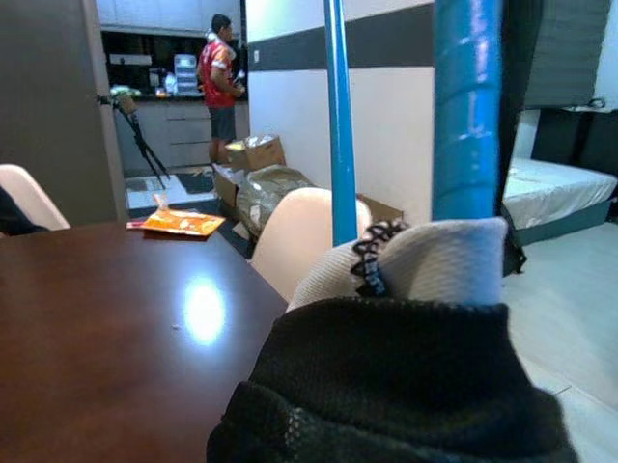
Q1. Say the depth of point (463, 404). [mm] Answer in JSON.
A1. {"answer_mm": 62}

Q2. How much more distant than point (234, 437) is point (19, 226), in mm? Answer in JSON.
A2. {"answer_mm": 883}

Q3. am i right that point (334, 114) is further from camera than point (510, 54)
Answer in JSON.
A3. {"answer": true}

Q4. Estimate depth: point (339, 72). [mm] Answer in JSON.
A4. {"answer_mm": 143}

Q5. What distance is point (514, 64) from the camera at, in mm? Answer in JSON.
A5. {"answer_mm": 85}

